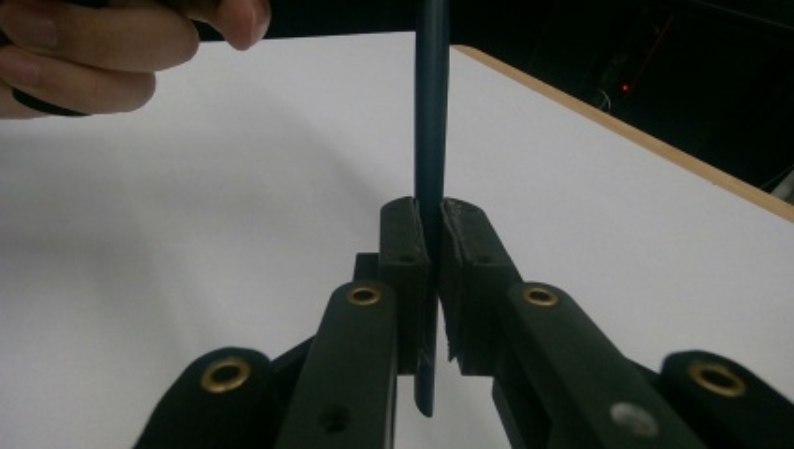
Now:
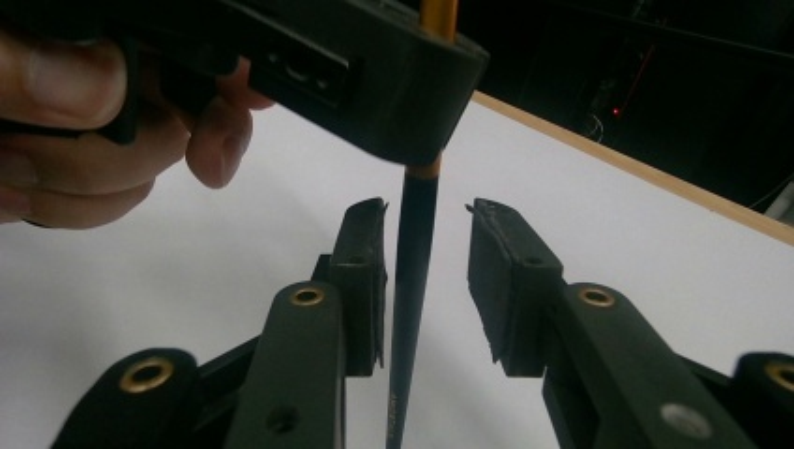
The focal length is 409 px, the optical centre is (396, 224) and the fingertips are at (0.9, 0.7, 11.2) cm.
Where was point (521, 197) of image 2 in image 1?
[523, 164]
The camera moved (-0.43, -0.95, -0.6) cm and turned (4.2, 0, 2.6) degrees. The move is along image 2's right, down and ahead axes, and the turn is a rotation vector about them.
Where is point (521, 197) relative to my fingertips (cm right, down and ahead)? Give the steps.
Same point in image 1: (523, 164)
Lens distortion: small
With the camera's turn undone = (523, 164) rotated by (-4.2, 0, -2.6) degrees = (520, 189)
Shift in y = 189 − 197 = -8 px, too small to triangulate
Estimated depth ≈ 33.6 cm
Right of the camera = (x − centre x) × depth ÷ focal length = (521 − 396) × 33.6 ÷ 409 = 10.3 cm
Down from the camera = (y − centre y) × depth ÷ focal length = (197 − 224) × 33.6 ÷ 409 = -2.2 cm
Offset = (right, down, depth) − fingertips = (10.3, -2.2, 33.6) − (0.9, 0.7, 11.2) = (9.4, -2.9, 22.4) cm
If I closed now, would that point be between the fingertips? no
